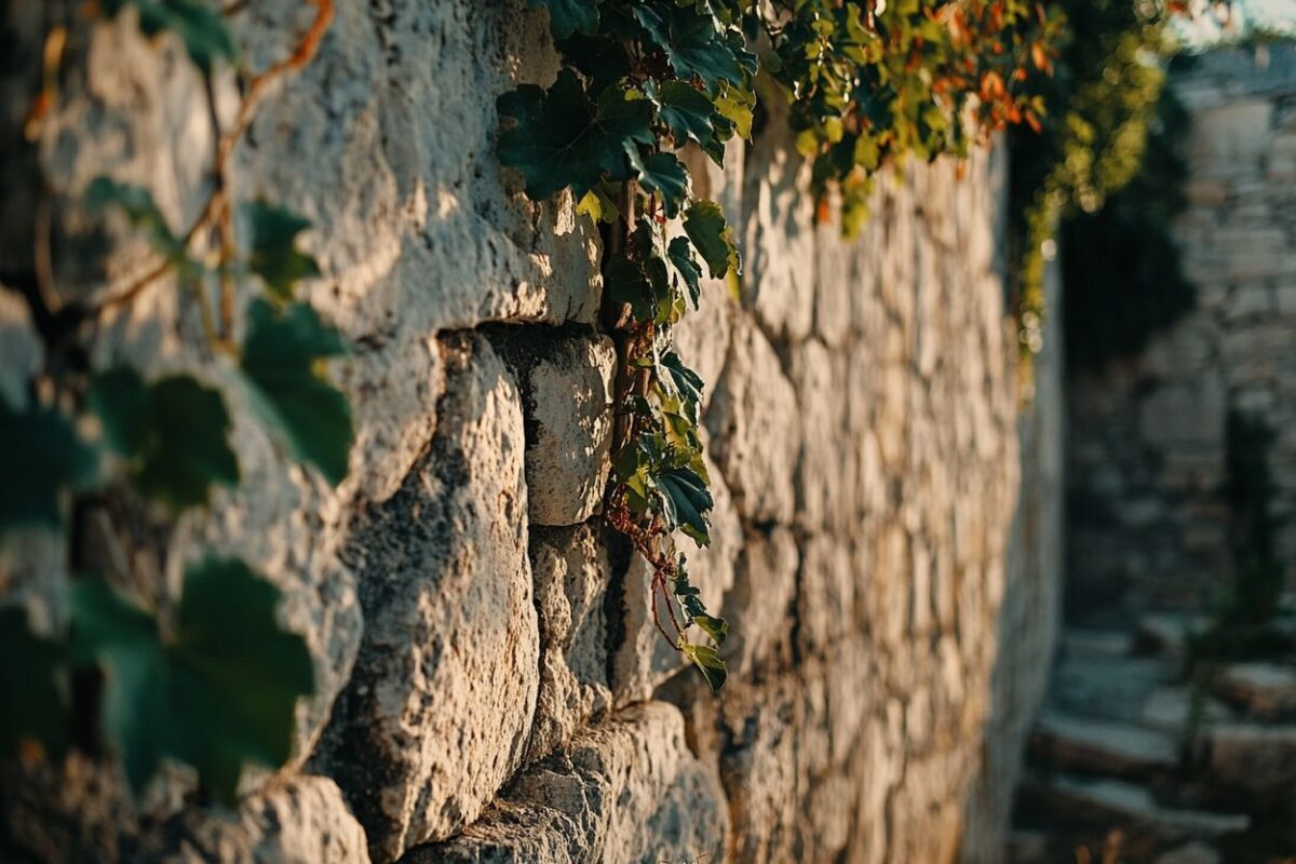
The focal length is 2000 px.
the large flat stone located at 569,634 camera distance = 1.273 metres
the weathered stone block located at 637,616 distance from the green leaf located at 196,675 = 0.512 metres
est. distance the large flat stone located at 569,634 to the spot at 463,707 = 0.161 metres
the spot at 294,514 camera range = 1.007 metres
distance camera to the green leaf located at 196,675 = 0.892 metres
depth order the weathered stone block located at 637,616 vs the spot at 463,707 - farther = the weathered stone block located at 637,616
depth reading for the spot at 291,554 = 1.005 metres
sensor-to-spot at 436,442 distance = 1.106 metres
